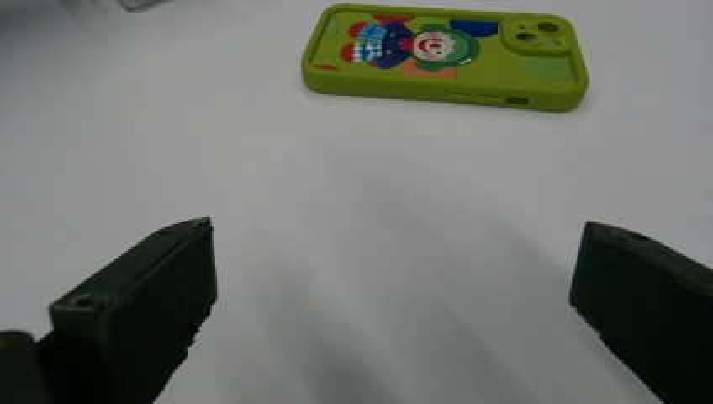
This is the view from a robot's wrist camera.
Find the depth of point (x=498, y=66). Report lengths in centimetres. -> Roughly 19.5 cm from the viewpoint.
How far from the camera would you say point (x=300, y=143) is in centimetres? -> About 18.5 cm.
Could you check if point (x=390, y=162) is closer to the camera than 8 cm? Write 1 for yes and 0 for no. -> 0
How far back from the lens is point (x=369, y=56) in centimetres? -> Looks like 20.4 cm.
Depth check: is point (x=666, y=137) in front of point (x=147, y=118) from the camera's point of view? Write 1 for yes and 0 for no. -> 1
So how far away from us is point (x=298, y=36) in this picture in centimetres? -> Around 24.3 cm.
